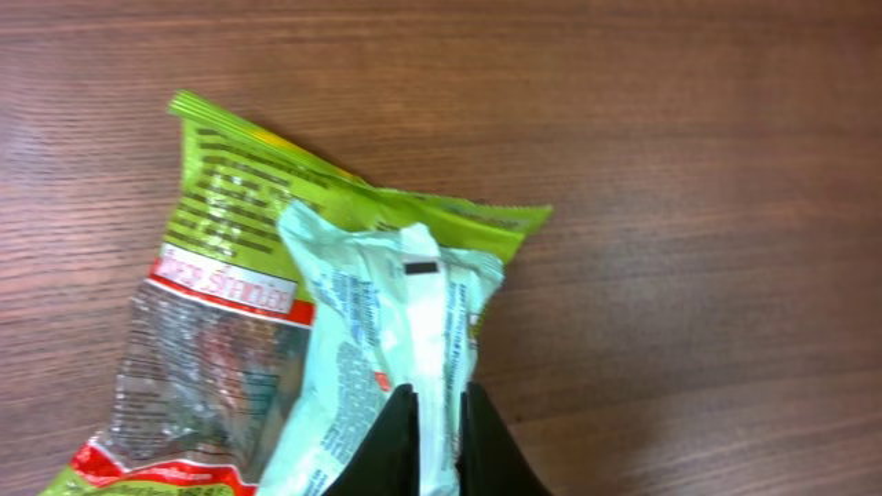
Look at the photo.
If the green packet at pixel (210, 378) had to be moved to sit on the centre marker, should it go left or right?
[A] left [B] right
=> B
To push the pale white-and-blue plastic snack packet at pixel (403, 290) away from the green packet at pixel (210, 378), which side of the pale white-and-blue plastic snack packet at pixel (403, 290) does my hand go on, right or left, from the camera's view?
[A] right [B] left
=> B
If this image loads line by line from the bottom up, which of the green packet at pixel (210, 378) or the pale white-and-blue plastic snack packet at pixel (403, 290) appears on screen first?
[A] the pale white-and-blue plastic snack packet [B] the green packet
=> B
